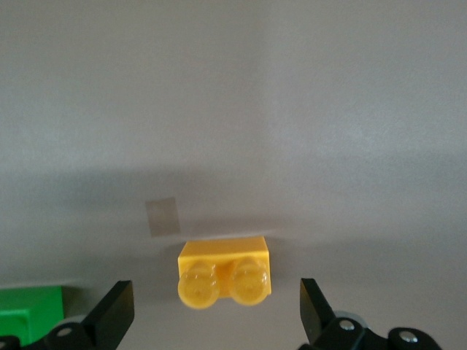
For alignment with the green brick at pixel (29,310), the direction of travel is left.
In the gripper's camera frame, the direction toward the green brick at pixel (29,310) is down.
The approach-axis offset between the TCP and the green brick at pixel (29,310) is 3.0 centimetres.
